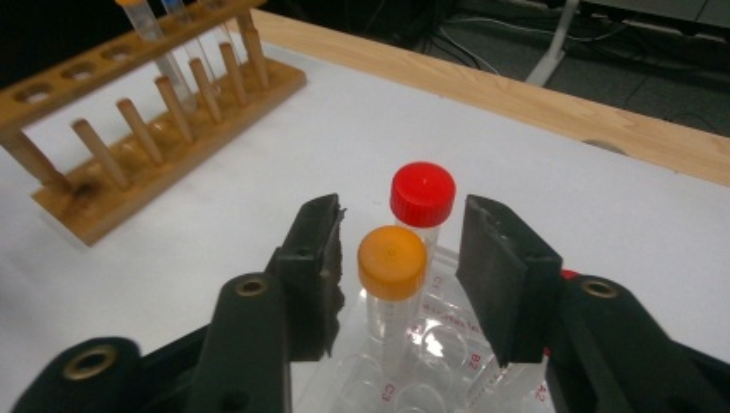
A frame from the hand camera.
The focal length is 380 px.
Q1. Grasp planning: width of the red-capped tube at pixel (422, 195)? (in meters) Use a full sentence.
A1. A gripper closing on the red-capped tube at pixel (422, 195) needs an opening of about 0.02 m.

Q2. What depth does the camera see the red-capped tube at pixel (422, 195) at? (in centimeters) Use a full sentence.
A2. The range from the camera to the red-capped tube at pixel (422, 195) is 12 cm.

